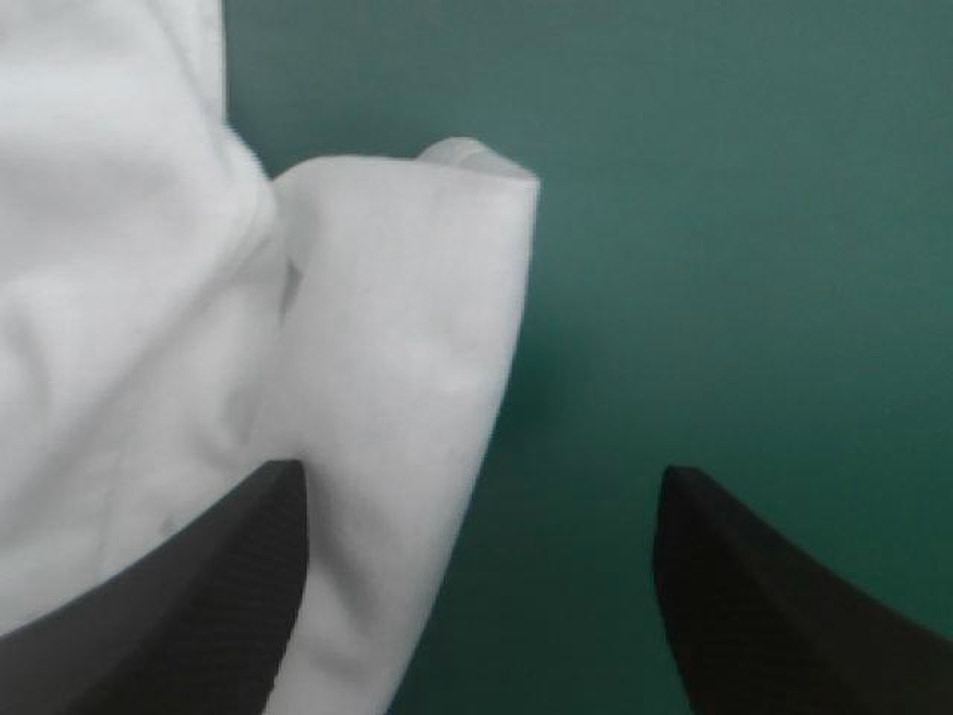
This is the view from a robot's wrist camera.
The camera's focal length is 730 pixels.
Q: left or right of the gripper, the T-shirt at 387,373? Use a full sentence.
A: Relative to the end effector, the T-shirt at 387,373 falls on the left.
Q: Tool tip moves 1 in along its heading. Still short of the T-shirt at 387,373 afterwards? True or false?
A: false
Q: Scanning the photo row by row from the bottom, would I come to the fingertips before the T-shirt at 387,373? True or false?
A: True.
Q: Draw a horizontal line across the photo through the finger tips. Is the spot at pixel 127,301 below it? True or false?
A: False.
